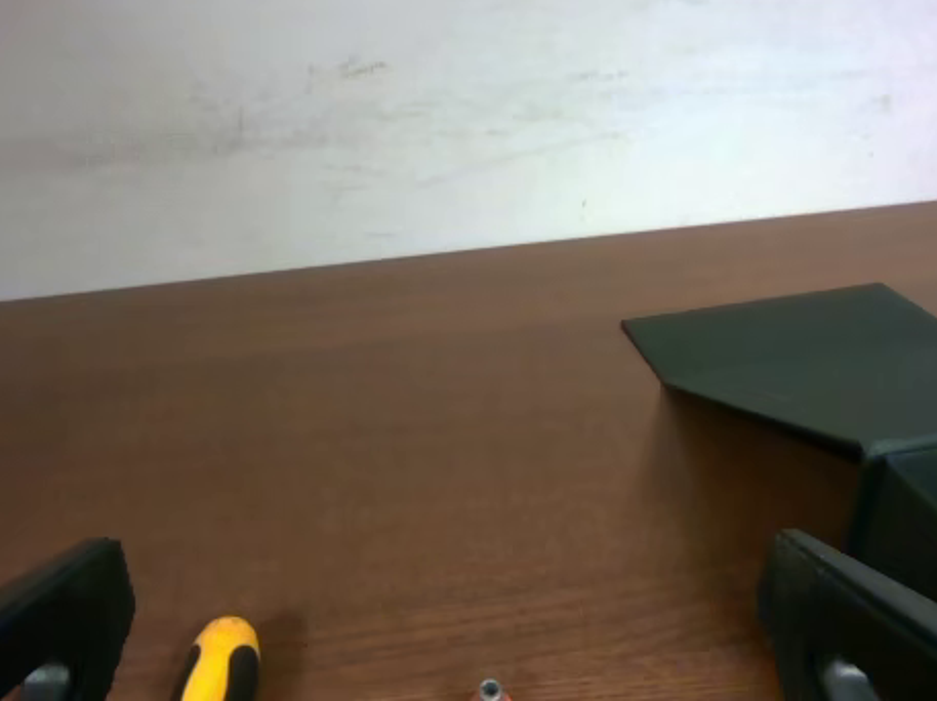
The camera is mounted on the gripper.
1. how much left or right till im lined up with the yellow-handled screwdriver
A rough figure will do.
left 3 inches
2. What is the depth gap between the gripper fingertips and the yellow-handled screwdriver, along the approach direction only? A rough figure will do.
4 inches
